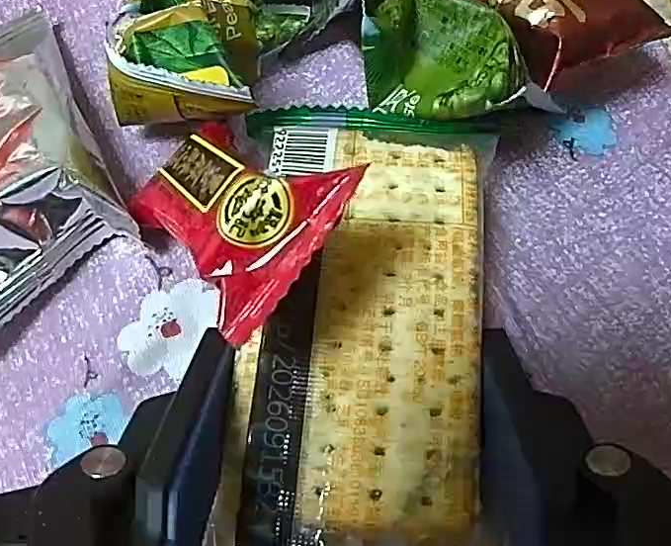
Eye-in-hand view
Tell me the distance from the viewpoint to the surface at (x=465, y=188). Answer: Approx. 12.7 cm
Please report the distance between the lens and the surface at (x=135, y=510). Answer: Approx. 7.5 cm
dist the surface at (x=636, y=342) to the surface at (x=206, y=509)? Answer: Approx. 10.1 cm
